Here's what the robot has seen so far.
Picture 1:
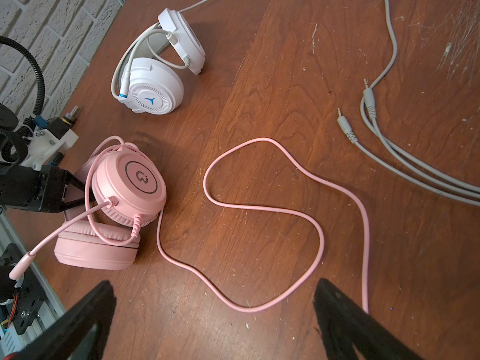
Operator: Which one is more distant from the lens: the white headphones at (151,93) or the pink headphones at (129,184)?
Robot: white headphones
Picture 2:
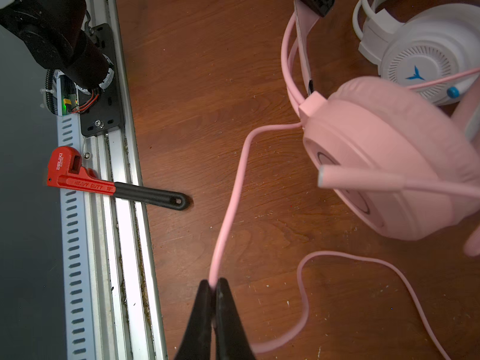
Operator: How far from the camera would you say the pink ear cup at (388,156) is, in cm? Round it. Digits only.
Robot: 12
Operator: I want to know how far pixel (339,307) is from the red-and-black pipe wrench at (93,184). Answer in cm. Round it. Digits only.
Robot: 35
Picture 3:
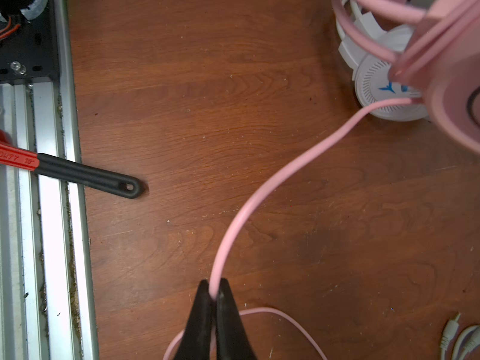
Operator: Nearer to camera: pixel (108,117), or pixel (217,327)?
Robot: pixel (217,327)
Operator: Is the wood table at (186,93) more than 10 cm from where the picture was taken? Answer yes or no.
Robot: yes
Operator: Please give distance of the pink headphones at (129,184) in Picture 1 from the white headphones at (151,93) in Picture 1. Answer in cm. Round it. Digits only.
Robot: 15
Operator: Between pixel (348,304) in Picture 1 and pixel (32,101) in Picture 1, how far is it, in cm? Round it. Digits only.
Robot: 81
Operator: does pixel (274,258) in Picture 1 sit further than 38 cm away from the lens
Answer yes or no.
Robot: no
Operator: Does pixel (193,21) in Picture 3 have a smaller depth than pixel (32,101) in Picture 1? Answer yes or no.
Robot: yes
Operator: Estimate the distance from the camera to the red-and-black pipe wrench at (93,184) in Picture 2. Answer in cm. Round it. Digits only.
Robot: 27
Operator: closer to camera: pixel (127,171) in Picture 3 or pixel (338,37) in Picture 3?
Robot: pixel (127,171) in Picture 3
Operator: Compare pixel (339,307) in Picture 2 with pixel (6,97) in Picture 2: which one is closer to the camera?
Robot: pixel (339,307) in Picture 2
